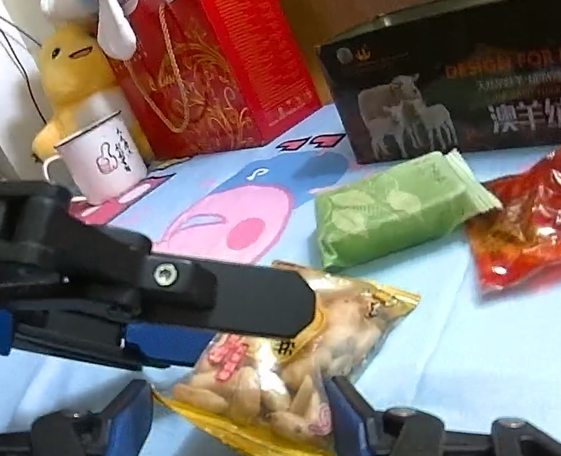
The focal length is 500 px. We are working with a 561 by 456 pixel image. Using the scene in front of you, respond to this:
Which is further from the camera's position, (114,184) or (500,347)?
(114,184)

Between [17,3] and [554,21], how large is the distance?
861mm

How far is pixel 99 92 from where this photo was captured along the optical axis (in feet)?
1.925

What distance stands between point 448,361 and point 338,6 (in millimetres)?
438

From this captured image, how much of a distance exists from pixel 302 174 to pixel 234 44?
17.4 cm

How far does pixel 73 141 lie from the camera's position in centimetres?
52.1

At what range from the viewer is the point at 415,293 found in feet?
0.620

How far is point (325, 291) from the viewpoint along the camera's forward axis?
162mm

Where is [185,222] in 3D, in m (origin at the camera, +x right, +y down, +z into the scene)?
(-0.071, -0.004, 0.373)

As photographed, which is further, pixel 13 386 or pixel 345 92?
pixel 345 92

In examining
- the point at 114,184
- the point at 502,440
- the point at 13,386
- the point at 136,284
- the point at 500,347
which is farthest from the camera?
the point at 114,184

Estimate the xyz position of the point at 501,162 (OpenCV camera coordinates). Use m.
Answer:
(0.121, -0.037, 0.256)

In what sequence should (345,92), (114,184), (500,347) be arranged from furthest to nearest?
1. (114,184)
2. (345,92)
3. (500,347)

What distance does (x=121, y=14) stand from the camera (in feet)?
1.513

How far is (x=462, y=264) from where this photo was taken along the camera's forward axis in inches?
7.73

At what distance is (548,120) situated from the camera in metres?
0.245

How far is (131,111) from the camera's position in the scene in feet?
1.958

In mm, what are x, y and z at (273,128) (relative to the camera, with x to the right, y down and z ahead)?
(-6, -98, 491)

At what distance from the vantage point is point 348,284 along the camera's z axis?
0.168 m

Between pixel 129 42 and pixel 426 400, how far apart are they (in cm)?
44.7

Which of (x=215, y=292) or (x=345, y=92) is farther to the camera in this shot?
(x=345, y=92)

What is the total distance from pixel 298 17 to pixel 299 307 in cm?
47.2

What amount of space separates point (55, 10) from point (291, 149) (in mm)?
371
